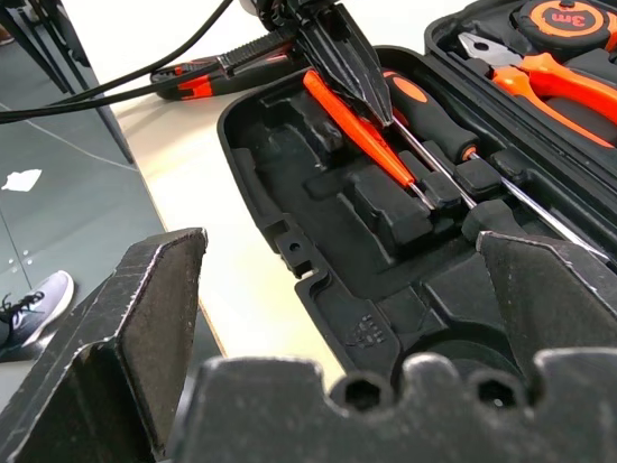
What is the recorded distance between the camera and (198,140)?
0.297 metres

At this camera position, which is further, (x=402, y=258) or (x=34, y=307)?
(x=34, y=307)

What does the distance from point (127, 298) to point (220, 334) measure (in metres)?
0.148

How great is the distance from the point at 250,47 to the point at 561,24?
0.667ft

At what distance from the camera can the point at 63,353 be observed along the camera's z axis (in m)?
0.059

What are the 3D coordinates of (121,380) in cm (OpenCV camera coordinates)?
(-2.6, 2.1, 6.2)

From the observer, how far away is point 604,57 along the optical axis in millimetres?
265

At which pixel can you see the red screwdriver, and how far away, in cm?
(358, 131), 24.5 cm

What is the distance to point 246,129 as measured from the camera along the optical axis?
0.276 metres

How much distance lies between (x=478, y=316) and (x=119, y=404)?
14.8cm

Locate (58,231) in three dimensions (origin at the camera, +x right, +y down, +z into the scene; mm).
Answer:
(-713, 0, 1280)

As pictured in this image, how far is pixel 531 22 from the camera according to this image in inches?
11.37

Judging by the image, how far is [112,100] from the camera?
0.317 meters

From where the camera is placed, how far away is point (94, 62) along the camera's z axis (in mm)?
377

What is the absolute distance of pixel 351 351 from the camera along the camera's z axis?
0.174 m

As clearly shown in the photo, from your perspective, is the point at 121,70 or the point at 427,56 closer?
the point at 427,56

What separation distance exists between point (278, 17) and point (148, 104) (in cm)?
13.0

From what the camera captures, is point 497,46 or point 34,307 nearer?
point 497,46
